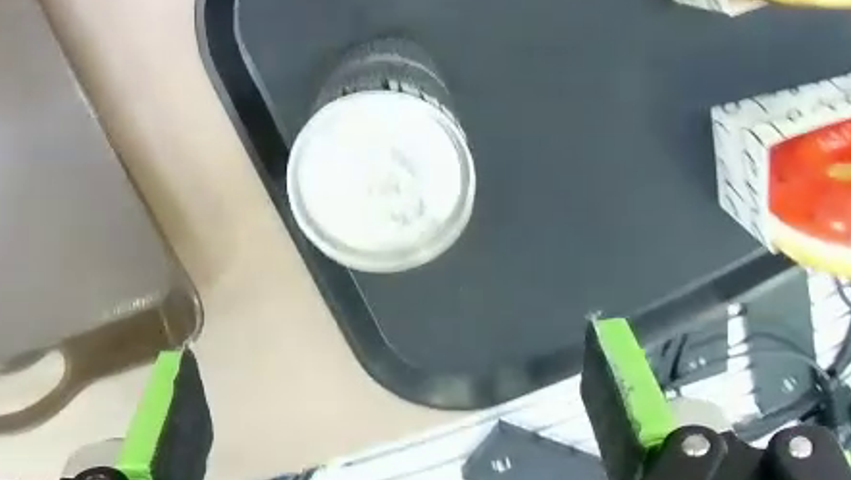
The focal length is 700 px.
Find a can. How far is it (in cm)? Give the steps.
Pixel: (382, 180)
Endpoints: (288, 189), (464, 131)
Span in the image = sqrt((464 - 288)^2 + (189 - 131)^2) = 185 px
True span ≈ 5.1 cm
Distance = focal length * true span / span in the image = 700 * 5.1 / 185 = 19.3 cm
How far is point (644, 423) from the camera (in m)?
0.10
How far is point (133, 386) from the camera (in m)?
0.36
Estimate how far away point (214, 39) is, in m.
0.30
